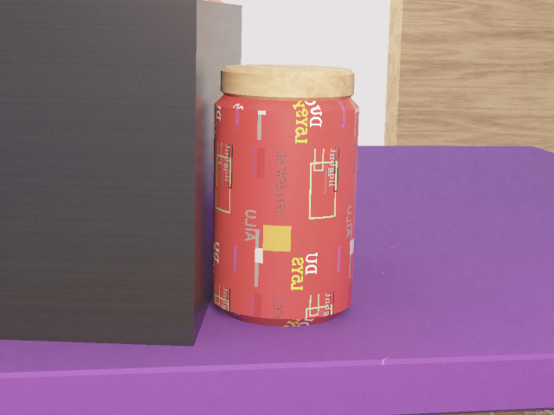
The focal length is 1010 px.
Prompt: The jar at 284,193 — depth (cm)?
Response: Approximately 52.2 cm.

Prompt: The spot at pixel 348,187 — depth (cm)?
Response: Approximately 54.1 cm.

Prompt: The spot at pixel 478,47 — depth (cm)?
Response: Approximately 231.6 cm.

Prompt: The spot at pixel 365,184 — depth (cm)?
Response: Approximately 100.5 cm.

Prompt: The spot at pixel 144,277 — depth (cm)?
Response: Approximately 50.0 cm.

